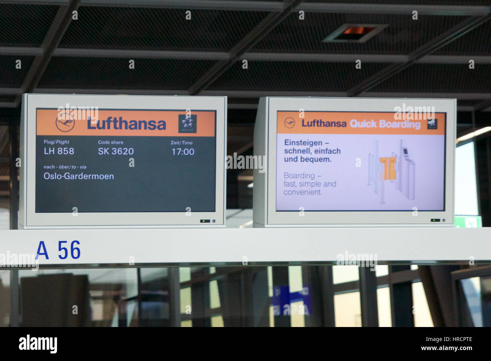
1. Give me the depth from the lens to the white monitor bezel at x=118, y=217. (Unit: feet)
10.6 feet.
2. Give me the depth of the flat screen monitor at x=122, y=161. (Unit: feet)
10.6 feet.
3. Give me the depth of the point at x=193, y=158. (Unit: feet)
10.6 feet.
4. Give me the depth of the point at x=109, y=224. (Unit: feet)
10.6 feet.
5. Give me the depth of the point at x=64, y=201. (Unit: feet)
10.6 feet.
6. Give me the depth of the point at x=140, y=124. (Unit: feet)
10.6 feet.
